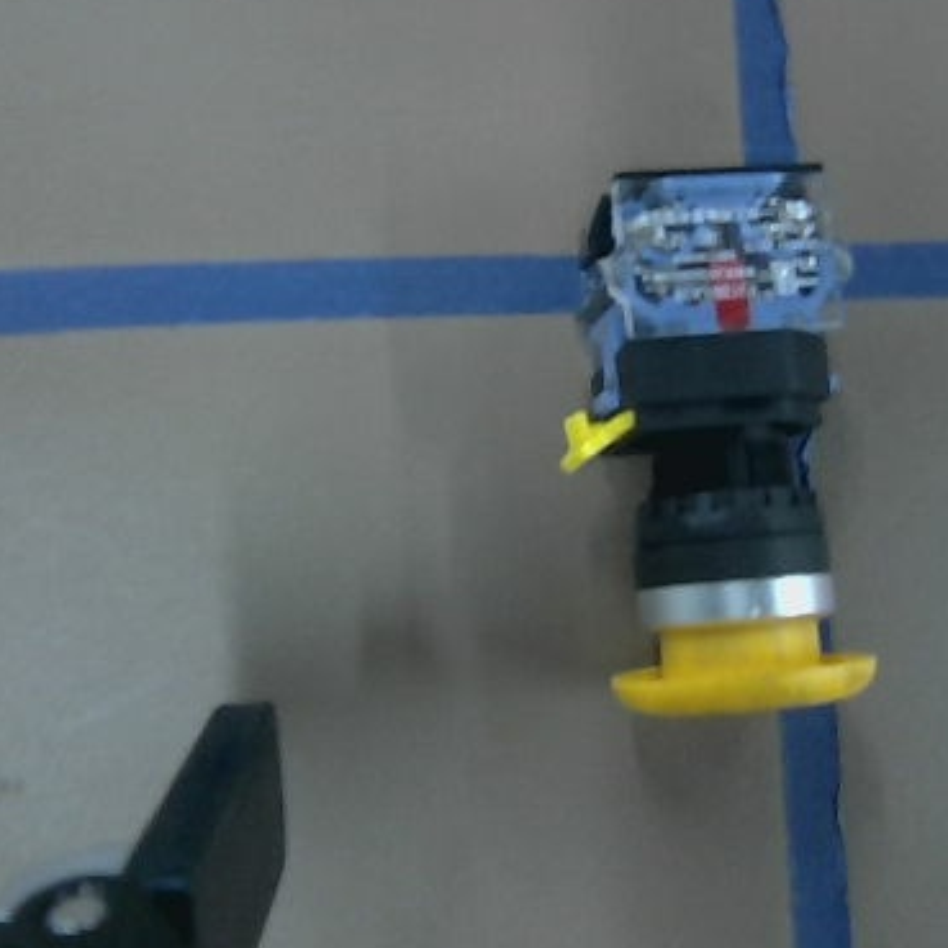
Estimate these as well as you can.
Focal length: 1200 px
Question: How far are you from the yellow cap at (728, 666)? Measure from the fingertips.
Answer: 1.9 cm

